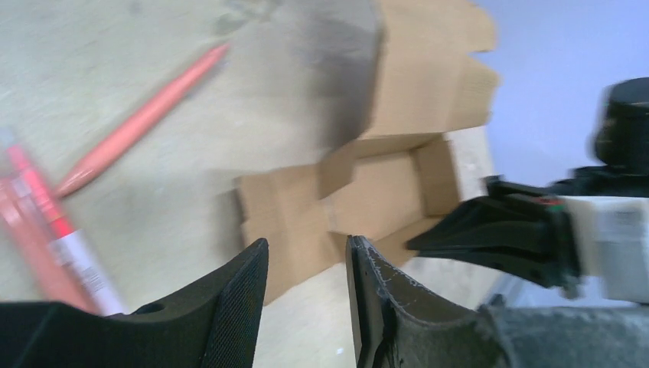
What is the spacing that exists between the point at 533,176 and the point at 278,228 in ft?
2.022

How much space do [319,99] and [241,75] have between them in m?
0.084

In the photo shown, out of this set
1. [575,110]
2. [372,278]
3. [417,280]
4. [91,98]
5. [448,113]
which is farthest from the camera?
[575,110]

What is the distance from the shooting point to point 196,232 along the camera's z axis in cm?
20.6

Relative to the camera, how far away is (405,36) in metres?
0.255

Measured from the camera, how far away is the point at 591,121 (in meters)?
0.588

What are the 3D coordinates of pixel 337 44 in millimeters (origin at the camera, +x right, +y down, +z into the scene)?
(9, -151, 346)

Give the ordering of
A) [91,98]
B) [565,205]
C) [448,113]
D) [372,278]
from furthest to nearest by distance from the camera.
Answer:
[448,113]
[565,205]
[91,98]
[372,278]

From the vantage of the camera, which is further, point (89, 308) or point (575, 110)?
point (575, 110)

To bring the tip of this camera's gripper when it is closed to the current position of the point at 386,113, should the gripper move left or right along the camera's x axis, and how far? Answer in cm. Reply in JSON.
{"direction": "right", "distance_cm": 5.4}

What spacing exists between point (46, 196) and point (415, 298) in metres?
0.169

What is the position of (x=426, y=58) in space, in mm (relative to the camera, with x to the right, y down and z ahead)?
(85, -113, 289)

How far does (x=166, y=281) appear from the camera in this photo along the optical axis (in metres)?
0.189

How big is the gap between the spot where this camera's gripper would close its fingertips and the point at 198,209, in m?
0.098

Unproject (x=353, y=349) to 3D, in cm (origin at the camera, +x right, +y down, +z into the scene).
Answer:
(2.1, 14.4, 29.2)

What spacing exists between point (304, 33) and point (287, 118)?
3.75 inches

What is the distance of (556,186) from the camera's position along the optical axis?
27.3cm

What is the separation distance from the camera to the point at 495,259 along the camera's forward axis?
0.262m

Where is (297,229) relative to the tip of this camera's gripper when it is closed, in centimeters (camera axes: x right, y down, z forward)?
(-1.8, 1.0, 11.8)

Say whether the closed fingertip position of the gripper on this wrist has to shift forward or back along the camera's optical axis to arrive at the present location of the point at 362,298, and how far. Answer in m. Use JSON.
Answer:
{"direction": "back", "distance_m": 0.046}

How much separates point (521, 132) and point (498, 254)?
1.666 feet

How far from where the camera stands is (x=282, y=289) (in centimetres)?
24.7

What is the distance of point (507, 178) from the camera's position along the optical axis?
697 millimetres

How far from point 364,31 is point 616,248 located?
1.073 ft

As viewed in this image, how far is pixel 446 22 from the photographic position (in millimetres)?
304

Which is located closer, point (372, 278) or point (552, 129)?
point (372, 278)

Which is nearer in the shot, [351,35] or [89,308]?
[89,308]
